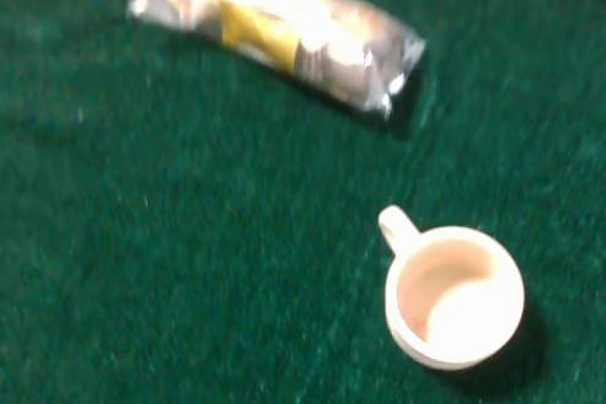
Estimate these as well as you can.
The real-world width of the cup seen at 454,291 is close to 5 centimetres.
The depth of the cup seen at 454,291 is 33 centimetres.
